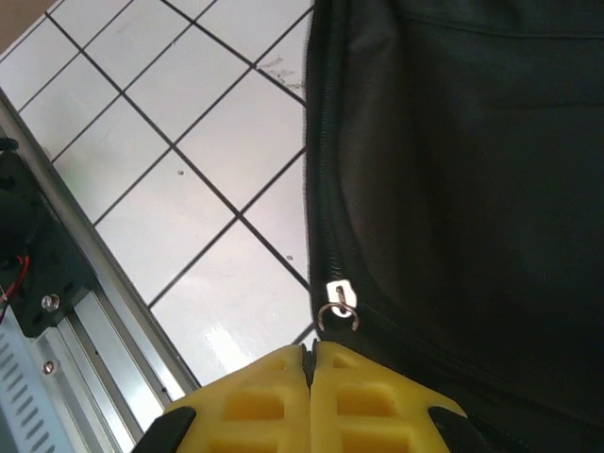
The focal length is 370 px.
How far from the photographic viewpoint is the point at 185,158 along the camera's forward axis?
0.32 m

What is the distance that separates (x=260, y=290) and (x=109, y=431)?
14.5 centimetres

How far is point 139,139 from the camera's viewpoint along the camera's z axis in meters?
0.34

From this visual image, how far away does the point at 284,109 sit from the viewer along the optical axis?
0.30 meters

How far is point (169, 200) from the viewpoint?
1.010 feet

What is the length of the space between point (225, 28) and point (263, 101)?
0.10 metres

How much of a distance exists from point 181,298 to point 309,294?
0.320 feet

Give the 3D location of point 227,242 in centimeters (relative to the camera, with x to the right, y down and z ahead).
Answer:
(-5.5, 0.9, 28.0)

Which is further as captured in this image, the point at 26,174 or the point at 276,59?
the point at 26,174

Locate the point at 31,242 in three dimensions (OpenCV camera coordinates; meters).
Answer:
(-0.233, 0.010, 0.318)

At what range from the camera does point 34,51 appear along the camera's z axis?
435mm

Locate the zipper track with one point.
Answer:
(323, 159)

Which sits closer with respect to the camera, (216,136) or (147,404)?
(147,404)

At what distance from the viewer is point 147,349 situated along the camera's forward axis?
0.27 meters

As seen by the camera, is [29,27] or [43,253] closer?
[43,253]

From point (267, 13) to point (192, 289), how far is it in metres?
0.26

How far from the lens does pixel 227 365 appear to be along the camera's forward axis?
249 millimetres

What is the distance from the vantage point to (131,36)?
391mm
